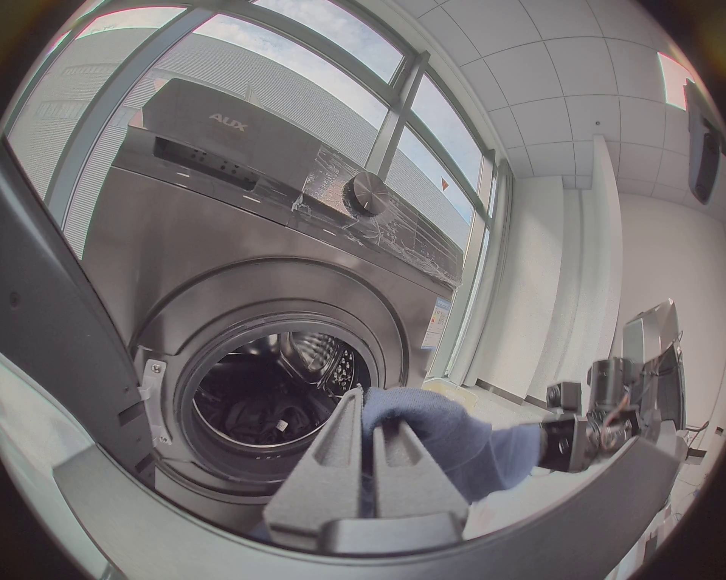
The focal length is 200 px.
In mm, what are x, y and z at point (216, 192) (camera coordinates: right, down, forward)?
(-140, -93, 149)

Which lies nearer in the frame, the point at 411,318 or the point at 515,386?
the point at 411,318

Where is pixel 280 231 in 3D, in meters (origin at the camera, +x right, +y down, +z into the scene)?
(-0.087, -0.062, 0.194)

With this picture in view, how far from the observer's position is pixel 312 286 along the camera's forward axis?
0.771 ft

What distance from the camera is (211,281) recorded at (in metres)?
0.168

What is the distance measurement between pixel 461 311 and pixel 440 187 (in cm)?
123.4

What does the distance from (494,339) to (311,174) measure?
2512 millimetres

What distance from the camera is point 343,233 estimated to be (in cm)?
23.3

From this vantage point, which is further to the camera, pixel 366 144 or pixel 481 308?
pixel 481 308

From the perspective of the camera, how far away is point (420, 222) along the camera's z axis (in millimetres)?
313

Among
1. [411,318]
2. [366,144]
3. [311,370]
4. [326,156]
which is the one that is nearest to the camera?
[326,156]

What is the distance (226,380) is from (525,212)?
313.6 cm

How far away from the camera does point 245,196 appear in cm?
16.5

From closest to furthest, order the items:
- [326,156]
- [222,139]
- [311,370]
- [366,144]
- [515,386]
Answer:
1. [222,139]
2. [326,156]
3. [311,370]
4. [366,144]
5. [515,386]

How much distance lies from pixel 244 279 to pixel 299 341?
0.392 meters

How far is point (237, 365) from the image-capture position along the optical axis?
440 mm

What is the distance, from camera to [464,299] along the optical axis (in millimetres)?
1912

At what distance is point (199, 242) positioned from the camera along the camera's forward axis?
0.151 meters

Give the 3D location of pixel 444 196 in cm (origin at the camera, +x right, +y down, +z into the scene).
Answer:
(72.1, -83.1, 156.4)

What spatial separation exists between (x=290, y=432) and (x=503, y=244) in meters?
2.566

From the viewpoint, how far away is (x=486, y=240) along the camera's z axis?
6.717ft

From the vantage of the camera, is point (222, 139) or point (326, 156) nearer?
point (222, 139)

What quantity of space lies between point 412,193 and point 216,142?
1.400 meters
